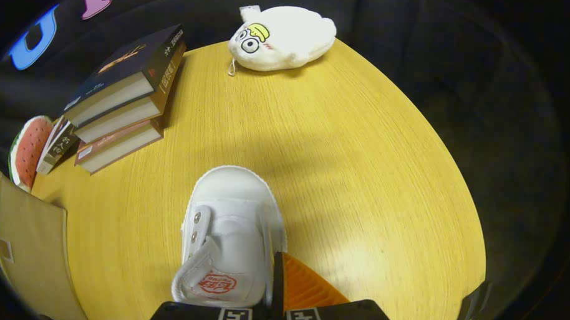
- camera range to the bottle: Bottle not visible
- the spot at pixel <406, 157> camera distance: 216mm
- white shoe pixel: <229, 235>
